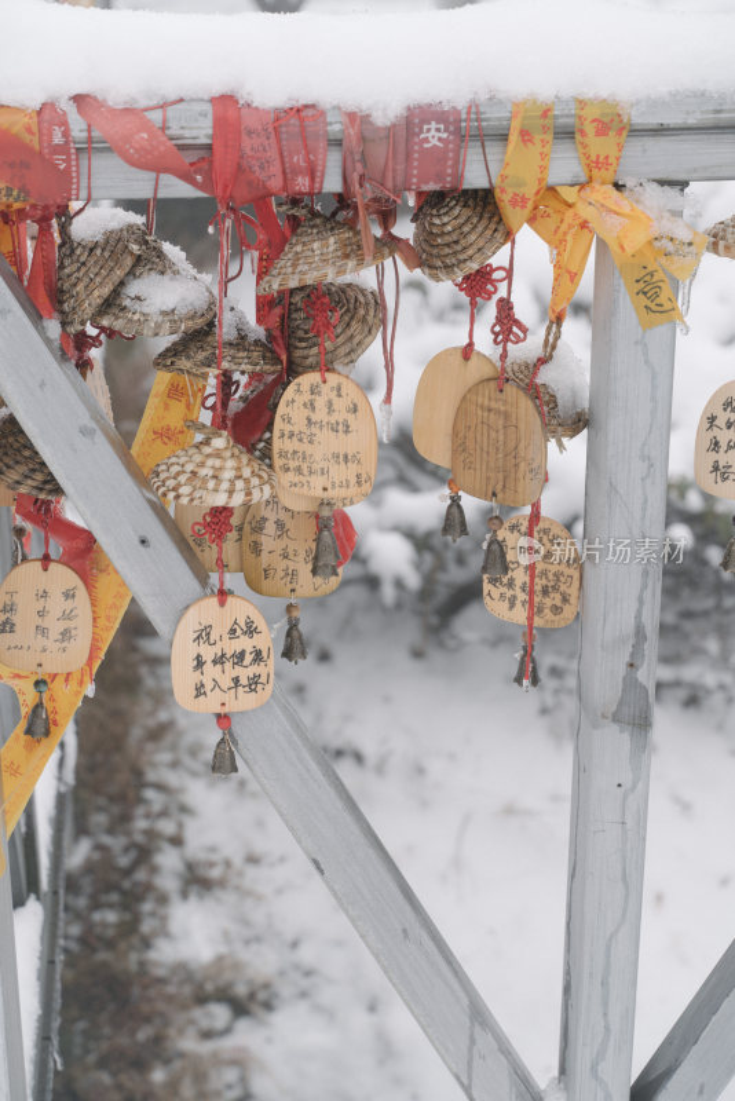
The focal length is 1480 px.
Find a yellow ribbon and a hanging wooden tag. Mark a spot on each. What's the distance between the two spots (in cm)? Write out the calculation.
Yellow ribbon: at (611, 225), depth ≈ 81.7 cm
Hanging wooden tag: at (325, 439), depth ≈ 89.0 cm
Difference in the image plane ≈ 19.6 cm
Depth difference = 89.0 − 81.7 = 7.3 cm
Distance = √(difference in the image plane² + depth difference²) = √(19.6² + 7.3²) = 20.9 cm
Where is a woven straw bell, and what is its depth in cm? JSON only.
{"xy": [321, 253], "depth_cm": 85.3}
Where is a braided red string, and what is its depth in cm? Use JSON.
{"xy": [321, 321], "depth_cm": 89.6}
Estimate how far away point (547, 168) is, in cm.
82.4
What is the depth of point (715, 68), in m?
0.810
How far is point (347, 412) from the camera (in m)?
0.891
